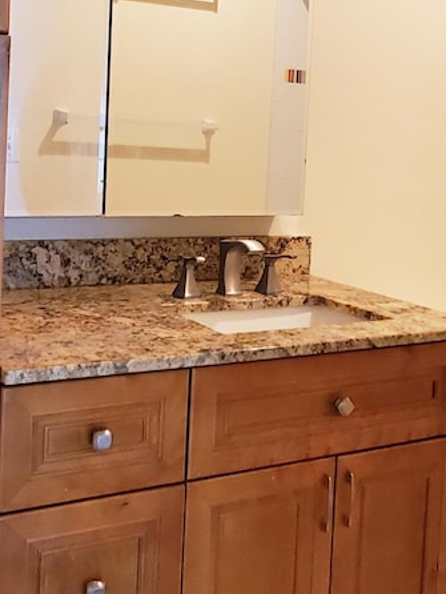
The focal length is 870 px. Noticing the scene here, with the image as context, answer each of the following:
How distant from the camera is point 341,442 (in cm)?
161

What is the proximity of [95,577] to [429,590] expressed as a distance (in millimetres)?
725

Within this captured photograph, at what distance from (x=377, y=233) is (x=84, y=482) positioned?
1.18m

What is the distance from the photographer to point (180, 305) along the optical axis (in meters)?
1.78

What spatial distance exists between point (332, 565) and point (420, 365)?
1.31 ft

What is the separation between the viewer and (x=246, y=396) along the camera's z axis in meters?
1.48

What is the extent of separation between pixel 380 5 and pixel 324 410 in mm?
1125

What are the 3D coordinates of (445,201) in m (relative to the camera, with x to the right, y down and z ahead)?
(0.61, -0.26, 2.36)

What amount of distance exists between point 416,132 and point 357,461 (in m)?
1.01

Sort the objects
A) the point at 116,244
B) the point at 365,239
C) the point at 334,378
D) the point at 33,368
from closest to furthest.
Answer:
1. the point at 33,368
2. the point at 334,378
3. the point at 116,244
4. the point at 365,239

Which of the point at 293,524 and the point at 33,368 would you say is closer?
the point at 33,368

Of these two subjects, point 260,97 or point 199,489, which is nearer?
point 199,489

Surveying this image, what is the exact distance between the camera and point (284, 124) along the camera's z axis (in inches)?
80.5

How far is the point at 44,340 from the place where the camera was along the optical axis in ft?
4.71

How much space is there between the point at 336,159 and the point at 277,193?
22 cm

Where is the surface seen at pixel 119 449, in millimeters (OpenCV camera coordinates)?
(-161, 234, 1381)

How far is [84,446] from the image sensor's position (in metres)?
1.35

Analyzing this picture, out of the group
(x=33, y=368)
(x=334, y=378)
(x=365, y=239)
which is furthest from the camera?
(x=365, y=239)

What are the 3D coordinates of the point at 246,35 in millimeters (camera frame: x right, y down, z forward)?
(55, -609, 1966)

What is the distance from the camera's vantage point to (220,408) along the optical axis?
1.46 meters

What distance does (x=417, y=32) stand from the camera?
7.27 ft

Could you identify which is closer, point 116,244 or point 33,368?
point 33,368

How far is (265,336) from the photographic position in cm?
155
